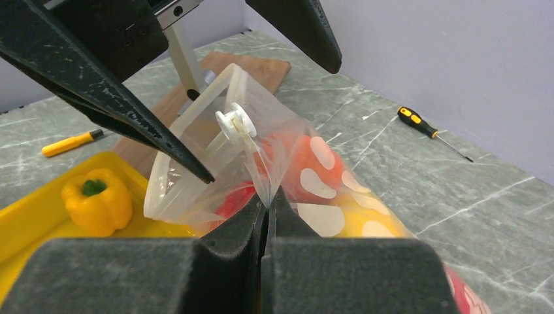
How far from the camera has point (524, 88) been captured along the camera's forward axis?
420 millimetres

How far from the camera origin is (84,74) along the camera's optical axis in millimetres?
100

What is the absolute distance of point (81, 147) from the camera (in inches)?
20.50

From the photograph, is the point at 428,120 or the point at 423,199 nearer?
the point at 423,199

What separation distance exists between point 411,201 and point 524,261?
149 millimetres

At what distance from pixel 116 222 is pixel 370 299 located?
1.367 feet

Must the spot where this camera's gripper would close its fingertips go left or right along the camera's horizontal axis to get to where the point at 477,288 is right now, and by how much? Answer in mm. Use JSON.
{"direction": "right", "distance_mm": 240}

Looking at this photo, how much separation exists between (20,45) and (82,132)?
0.551m

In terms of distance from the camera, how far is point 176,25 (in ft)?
1.398

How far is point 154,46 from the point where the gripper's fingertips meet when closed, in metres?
0.102

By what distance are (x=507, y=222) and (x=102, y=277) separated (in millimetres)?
508

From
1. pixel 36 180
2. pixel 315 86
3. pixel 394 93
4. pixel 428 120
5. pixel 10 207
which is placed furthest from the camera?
pixel 315 86

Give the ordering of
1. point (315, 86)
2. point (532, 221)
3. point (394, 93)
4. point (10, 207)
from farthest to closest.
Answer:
point (315, 86), point (394, 93), point (532, 221), point (10, 207)

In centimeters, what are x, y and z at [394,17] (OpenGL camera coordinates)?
(21.2, 25.8, -52.8)

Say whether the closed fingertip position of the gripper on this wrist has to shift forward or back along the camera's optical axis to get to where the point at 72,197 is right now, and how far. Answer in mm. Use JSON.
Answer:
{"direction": "forward", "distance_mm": 189}

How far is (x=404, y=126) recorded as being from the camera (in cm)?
54.6

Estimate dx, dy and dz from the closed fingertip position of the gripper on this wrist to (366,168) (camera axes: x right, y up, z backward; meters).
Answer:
(0.147, -0.003, -0.325)

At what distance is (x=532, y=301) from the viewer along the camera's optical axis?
1.071ft

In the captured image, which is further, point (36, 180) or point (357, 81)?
point (357, 81)

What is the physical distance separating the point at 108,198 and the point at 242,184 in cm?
28.1

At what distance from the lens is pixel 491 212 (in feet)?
1.345

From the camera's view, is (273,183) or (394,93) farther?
(394,93)

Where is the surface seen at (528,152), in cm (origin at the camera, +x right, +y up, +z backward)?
(39.7, 0.5, -45.1)

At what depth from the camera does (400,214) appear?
410 mm

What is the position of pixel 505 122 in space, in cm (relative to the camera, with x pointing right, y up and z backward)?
(36.6, 5.5, -45.9)

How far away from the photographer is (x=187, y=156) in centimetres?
12.0

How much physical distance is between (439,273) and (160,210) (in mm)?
159
